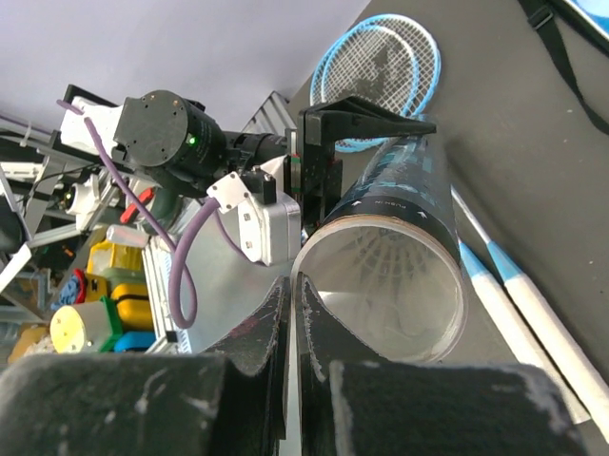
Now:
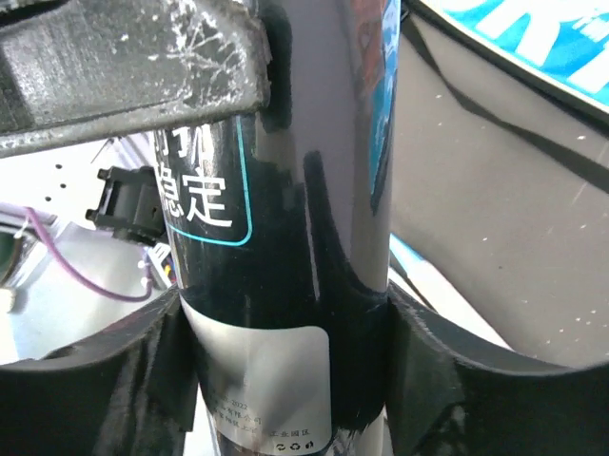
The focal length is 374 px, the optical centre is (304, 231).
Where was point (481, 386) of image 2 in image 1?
on the gripper
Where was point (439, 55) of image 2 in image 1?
[578, 66]
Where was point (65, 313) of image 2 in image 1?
[212, 260]
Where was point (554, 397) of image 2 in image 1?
on the gripper
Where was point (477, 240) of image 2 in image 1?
[581, 262]
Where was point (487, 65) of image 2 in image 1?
out of view
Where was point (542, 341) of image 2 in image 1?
out of view
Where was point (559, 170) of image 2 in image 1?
out of view
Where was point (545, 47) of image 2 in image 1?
out of view
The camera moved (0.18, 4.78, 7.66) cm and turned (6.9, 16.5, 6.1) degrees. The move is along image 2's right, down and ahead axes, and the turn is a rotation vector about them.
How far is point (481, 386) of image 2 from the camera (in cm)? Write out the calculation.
Same point in image 1: it moves with the camera, so can't triangulate
Depth by eye ~ 6.1 cm
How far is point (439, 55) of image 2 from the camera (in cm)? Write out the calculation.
Same point in image 1: (578, 66)
Lens distortion: small
Corrected for the turn = (578, 66) rotated by (-6.9, -16.5, -6.1) degrees = (418, 118)
Parallax in y = 118 - 55 = 63 px
Pixels from centre = 118 - 231 = -113 px
Depth = (focal length * move down - pixels from centre * move ahead) / parallax = (374 * 4.78 - (-113) * 7.66) / 63 = (1787.72 - (-865.58)) / 63 = 2653.3 / 63 = 42.1 cm
